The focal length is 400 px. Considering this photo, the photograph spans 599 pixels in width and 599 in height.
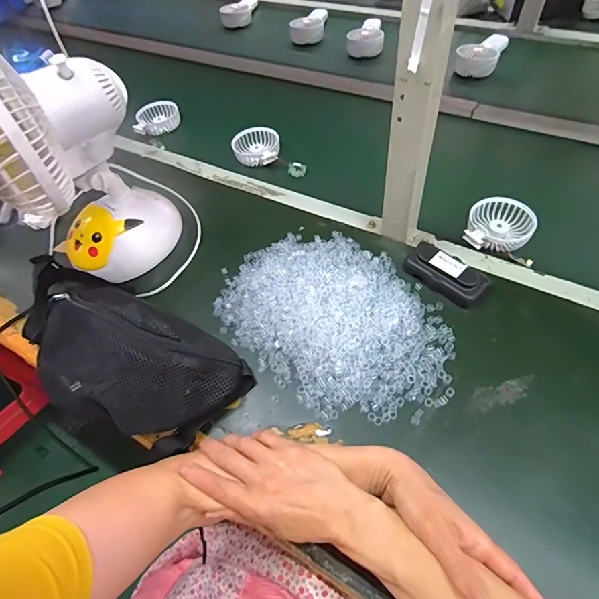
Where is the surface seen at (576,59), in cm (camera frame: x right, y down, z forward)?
(64.8, -56.0, 92.9)

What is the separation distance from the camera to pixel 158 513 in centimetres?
32.6

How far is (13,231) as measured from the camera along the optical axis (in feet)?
2.27

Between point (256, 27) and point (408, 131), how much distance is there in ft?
3.17

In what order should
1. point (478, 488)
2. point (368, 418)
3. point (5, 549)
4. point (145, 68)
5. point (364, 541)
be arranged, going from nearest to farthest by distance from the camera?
point (5, 549) < point (364, 541) < point (478, 488) < point (368, 418) < point (145, 68)

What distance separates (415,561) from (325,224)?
0.44 m

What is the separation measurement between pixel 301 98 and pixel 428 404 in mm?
852

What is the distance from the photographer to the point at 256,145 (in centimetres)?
77.4

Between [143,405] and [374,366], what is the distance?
26.2 cm

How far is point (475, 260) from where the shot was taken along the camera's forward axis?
559 millimetres

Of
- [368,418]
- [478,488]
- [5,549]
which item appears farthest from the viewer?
[368,418]

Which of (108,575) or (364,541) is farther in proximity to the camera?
(364,541)

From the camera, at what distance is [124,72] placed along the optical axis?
3.556 feet

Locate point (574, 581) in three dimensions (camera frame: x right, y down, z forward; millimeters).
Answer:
(240, 246, 347)

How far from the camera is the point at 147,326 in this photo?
45.9 centimetres

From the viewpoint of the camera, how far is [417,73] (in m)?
0.40

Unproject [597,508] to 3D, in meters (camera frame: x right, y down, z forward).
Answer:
(0.274, 0.192, 0.365)

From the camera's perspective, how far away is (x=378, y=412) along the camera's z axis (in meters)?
0.44

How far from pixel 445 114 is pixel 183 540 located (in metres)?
0.86

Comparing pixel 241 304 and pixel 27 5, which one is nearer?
pixel 241 304

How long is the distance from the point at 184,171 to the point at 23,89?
35.7cm

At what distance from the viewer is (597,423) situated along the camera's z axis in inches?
16.08

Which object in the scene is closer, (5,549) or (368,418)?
(5,549)
